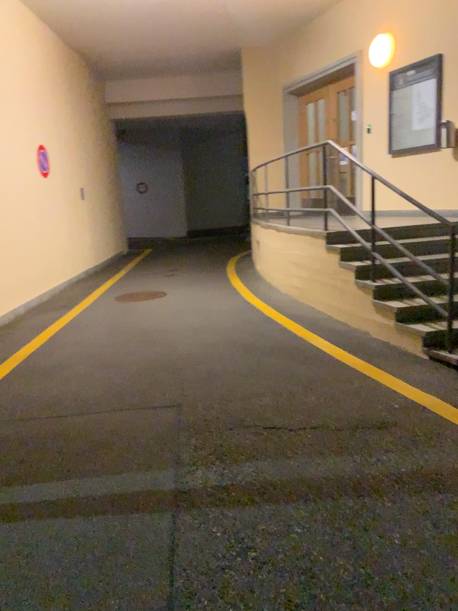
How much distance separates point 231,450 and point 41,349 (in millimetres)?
2659

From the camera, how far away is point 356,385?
3.66 meters

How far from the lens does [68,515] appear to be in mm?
2422

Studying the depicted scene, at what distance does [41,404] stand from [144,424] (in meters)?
0.86

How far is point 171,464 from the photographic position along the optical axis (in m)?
2.79

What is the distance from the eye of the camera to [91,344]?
4919 mm

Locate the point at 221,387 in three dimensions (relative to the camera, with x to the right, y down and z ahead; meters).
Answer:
(-0.05, 0.60, 3.75)

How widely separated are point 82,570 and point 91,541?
16 cm

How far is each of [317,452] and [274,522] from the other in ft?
2.06

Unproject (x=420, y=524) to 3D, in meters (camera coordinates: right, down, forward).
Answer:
(0.83, 0.95, 2.23)

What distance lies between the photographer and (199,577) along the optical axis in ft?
6.61

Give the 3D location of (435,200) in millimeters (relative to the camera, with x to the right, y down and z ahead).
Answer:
(1836, -933, 4556)

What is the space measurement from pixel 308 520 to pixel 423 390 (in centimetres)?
163

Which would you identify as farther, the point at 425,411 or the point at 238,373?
the point at 238,373

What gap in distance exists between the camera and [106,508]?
2.46 m

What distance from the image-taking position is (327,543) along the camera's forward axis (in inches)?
84.5

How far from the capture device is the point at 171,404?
351 cm

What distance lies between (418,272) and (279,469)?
282 centimetres

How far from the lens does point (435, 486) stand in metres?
2.50
